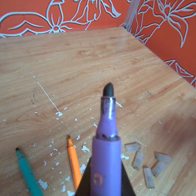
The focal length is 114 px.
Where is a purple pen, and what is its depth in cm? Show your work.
Position in the image: (106, 123)
Opposite edges: (92, 142), (121, 143)
Size in the image = sqrt((121 - 92)^2 + (143 - 142)^2) = 29 px
Real size ≈ 1.4 cm
Distance = focal length * real size / size in the image = 114 * 1.4 / 29 = 5.5 cm
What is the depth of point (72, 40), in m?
0.503
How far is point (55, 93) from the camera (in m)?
0.331
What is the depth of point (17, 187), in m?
0.204
